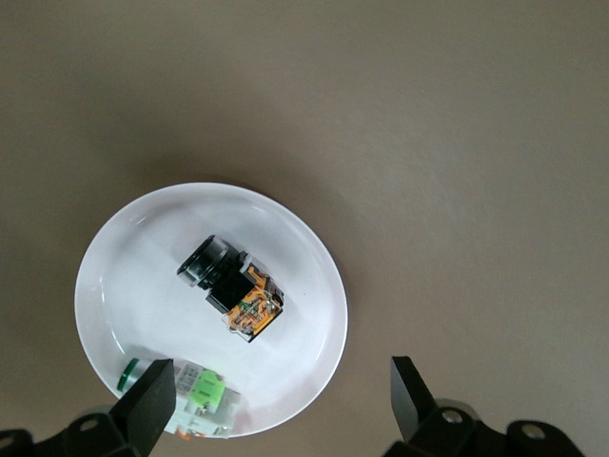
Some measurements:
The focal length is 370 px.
Tell me how the hand must move, in its own frame, to be at the plate at column 125, row 257. A rough figure will do.
Answer:
114 mm to the left, 30 mm up and 95 mm forward, gripper frame.
Estimate how far the switch at column 233, row 288 sits to the left or right of the gripper tips. A rough figure will do.
Answer:
It comes to 34 mm to the left.
Determine if the end effector, advanced 50 mm along its pointing direction, would still be short of the switch at column 233, row 288. (Y/N)
Answer:
Y
wrist view, how much up or down to line the jaws with the switch at column 233, row 288? A rough figure will do.
Answer:
Target offset 15 mm up.
